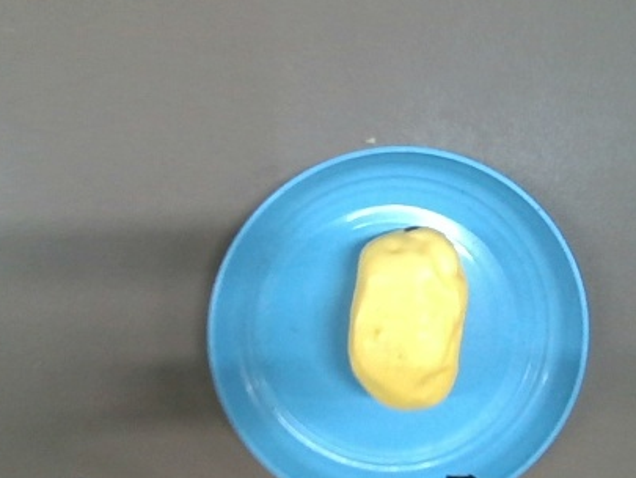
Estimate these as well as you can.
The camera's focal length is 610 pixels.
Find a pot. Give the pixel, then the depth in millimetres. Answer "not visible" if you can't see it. not visible
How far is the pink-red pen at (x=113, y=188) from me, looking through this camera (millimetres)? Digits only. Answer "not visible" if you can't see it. not visible
